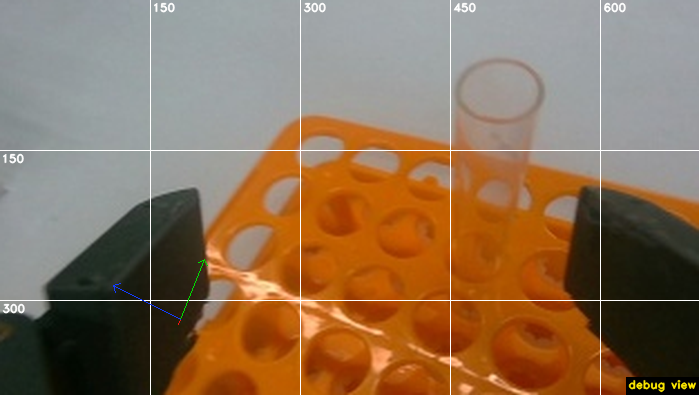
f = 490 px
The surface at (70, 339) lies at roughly 0.06 m from the camera.
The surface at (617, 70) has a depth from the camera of 0.24 m.
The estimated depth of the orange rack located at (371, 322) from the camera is 0.13 m.
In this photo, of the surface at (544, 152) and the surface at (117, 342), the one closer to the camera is the surface at (117, 342).
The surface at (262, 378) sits 0.13 m from the camera.
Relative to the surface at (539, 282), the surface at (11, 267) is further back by 0.11 m.
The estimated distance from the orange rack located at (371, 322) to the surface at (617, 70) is 0.19 m.
